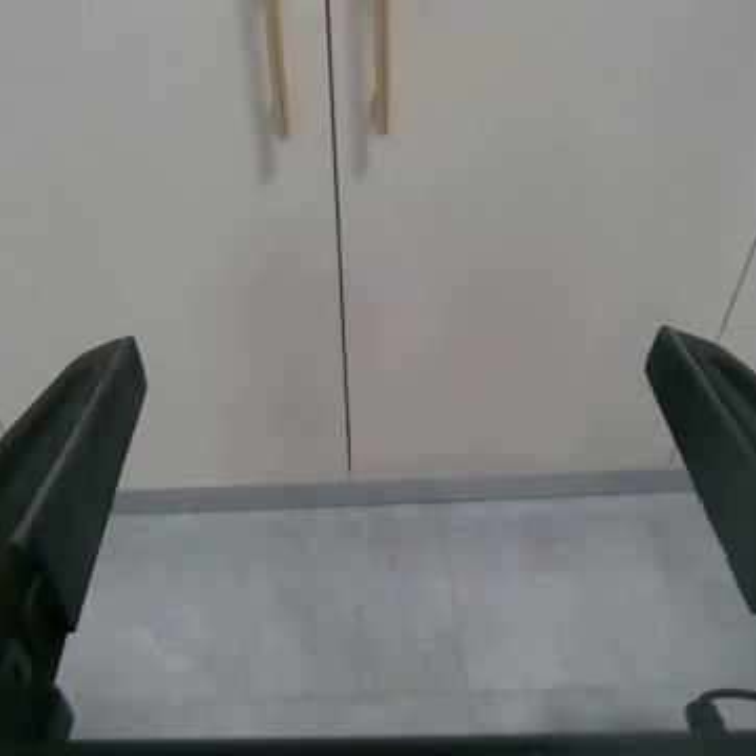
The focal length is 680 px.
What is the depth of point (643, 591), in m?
0.880
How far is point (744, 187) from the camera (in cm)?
63.9
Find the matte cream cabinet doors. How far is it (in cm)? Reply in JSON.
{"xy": [563, 229], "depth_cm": 66.3}
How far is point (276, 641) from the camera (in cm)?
84.9
